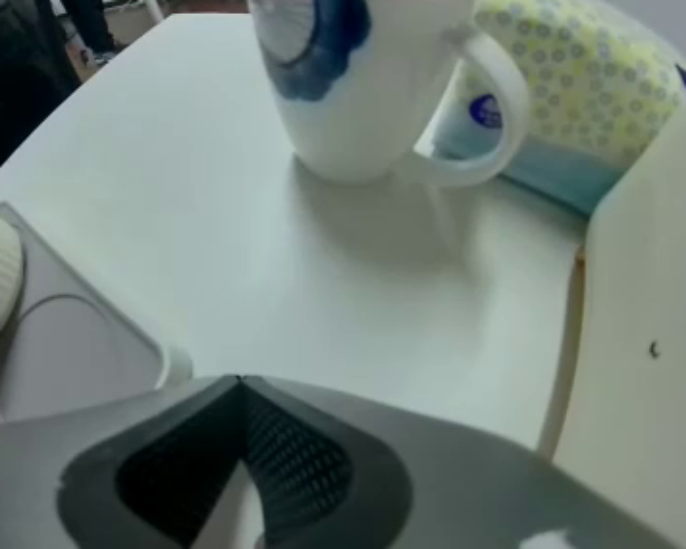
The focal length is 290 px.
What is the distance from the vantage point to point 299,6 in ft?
0.192

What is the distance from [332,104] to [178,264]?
0.096 metres

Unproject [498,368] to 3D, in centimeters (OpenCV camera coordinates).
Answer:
(6.2, 3.7, 11.6)

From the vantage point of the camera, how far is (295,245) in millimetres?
128

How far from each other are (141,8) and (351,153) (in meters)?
3.249

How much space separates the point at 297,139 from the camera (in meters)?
0.118

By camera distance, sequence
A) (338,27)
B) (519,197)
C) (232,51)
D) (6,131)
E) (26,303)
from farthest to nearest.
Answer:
(6,131)
(232,51)
(519,197)
(26,303)
(338,27)

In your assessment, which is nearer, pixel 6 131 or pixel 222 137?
pixel 222 137

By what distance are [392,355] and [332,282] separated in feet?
0.122

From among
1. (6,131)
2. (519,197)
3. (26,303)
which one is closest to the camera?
(26,303)

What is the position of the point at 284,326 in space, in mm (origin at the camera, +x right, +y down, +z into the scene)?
(-23, 21, 115)

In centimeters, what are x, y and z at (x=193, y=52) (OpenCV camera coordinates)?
(-11.8, -19.4, 18.6)

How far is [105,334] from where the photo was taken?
9.0cm

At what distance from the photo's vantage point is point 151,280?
116 millimetres

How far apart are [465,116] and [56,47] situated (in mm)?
682

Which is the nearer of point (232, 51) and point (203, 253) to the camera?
point (203, 253)

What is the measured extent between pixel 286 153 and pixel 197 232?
65mm

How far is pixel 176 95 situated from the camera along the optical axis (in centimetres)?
16.4

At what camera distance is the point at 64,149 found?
0.141 meters

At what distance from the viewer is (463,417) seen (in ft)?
0.358

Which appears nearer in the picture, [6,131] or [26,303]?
[26,303]

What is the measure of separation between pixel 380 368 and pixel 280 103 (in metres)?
0.110

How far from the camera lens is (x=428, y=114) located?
0.344 ft
